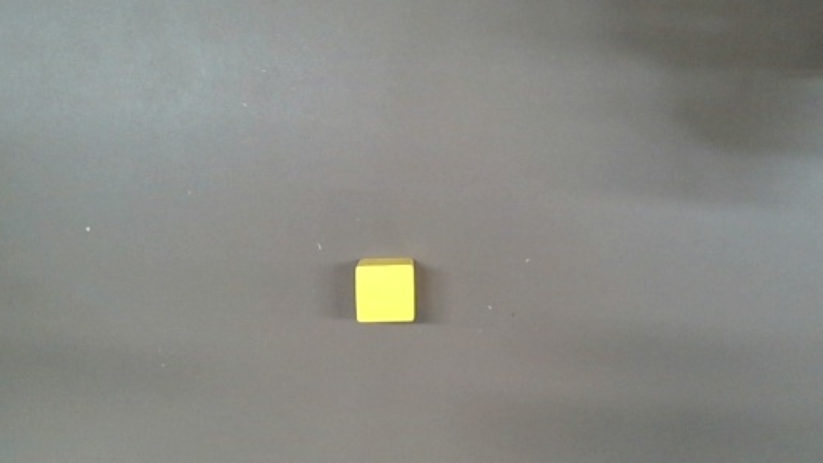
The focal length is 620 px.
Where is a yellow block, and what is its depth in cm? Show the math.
Position in the image: (384, 279)
Endpoints: (385, 259), (385, 322)
Apparent size = 322 - 259 = 63 px
Physical size: about 5.4 cm
Depth = focal length * physical size / apparent size = 620 * 5.4 / 63 = 53.1 cm
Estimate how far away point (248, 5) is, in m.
0.537
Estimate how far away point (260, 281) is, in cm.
57.7
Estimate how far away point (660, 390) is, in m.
0.576
